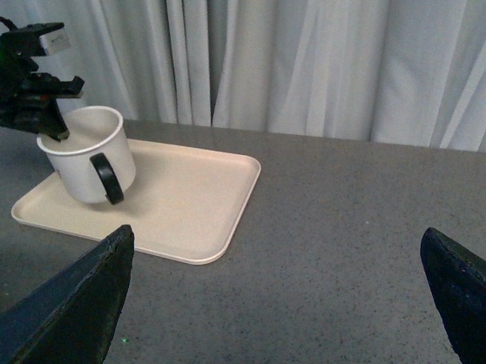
In this picture, how far from the camera is the mug?
=> roughly 38.9cm
How wide do my fingers need to spread to hold the mug?
=> roughly 8.7cm
